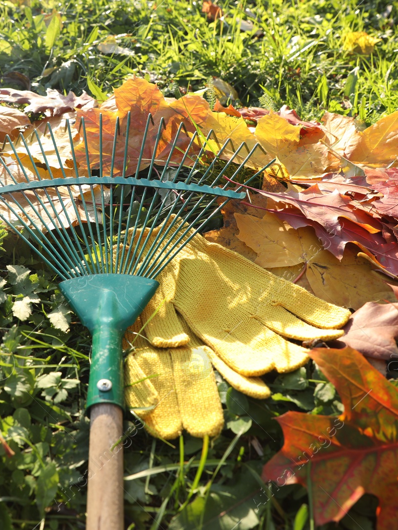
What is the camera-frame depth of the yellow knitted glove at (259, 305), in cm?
73.4
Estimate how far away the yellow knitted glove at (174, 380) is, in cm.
67.1
